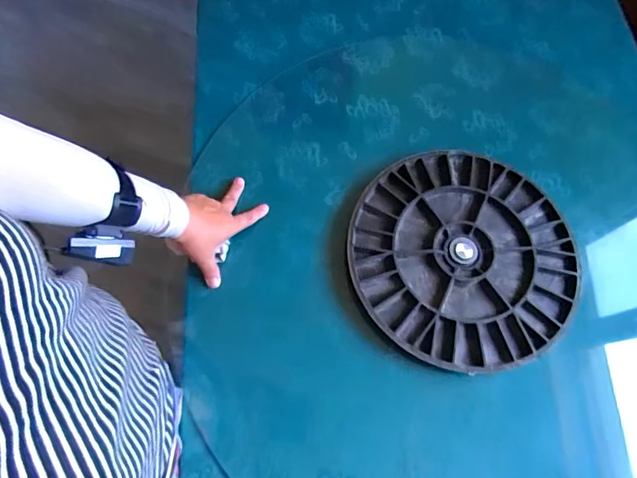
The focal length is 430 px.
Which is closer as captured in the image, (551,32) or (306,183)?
(306,183)

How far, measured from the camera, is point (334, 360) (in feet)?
2.066

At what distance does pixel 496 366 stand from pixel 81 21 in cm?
205.5

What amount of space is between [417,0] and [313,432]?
0.848m

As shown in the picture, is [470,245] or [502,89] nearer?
[470,245]

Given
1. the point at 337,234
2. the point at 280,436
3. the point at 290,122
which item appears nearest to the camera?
the point at 280,436

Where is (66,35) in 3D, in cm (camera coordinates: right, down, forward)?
(-107.3, -86.7, 182.5)

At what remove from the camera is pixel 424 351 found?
59.0cm

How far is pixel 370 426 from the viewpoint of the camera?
584mm

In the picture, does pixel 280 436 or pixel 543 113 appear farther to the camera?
pixel 543 113

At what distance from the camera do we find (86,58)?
183.0 centimetres

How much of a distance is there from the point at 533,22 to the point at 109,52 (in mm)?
1678

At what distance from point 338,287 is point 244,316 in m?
0.154

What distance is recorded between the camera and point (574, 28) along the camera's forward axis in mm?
810

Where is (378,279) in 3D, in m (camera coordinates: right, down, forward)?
(0.088, 0.059, 0.626)

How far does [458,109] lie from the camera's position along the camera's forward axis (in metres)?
0.769

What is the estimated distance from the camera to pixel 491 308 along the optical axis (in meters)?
0.613

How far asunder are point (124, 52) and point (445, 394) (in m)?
1.857

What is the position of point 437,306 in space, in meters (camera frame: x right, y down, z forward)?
(0.171, 0.096, 0.614)

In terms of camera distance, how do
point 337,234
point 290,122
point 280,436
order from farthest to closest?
point 290,122, point 337,234, point 280,436

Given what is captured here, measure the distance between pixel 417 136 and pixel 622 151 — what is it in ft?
1.215

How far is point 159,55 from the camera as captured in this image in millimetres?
1758

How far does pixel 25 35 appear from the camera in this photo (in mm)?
1844
